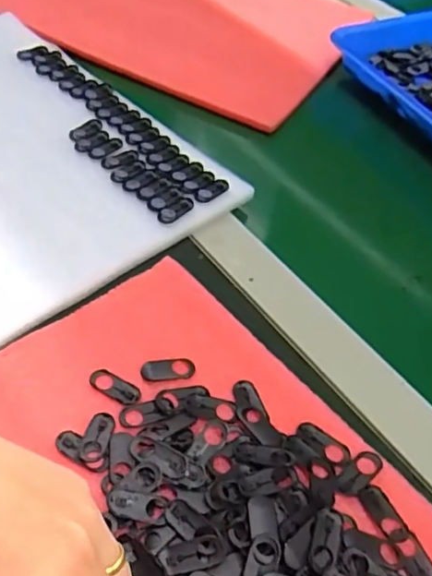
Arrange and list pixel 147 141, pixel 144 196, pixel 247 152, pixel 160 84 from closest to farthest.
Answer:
1. pixel 144 196
2. pixel 147 141
3. pixel 160 84
4. pixel 247 152

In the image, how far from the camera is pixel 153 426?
1.002ft

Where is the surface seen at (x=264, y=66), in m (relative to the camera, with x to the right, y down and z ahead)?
(0.045, -0.216, 0.600)

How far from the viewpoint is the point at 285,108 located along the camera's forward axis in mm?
560

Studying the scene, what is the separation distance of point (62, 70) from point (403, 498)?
45.3 cm

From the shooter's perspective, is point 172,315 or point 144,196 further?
point 144,196

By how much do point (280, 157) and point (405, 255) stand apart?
0.776ft

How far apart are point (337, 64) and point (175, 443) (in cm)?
48.5

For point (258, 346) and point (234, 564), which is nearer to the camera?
point (234, 564)

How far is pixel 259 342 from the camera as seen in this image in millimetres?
360

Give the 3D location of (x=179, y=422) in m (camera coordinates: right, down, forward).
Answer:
(-0.020, 0.074, 0.308)

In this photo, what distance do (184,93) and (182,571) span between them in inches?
17.19

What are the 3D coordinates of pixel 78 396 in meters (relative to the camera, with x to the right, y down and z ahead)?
(-0.078, 0.062, 0.314)

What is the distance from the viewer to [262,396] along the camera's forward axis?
0.330 m

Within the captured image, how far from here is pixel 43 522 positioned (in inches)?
7.08

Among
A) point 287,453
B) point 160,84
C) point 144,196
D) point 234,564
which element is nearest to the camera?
point 234,564

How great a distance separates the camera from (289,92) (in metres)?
0.578

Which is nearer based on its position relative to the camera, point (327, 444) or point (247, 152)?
point (327, 444)

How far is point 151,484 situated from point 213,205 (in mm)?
226

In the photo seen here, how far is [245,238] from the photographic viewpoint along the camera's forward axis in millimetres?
432

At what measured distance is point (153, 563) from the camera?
0.251 metres

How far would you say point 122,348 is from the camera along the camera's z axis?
34.0 cm

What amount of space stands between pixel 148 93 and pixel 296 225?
0.341 meters
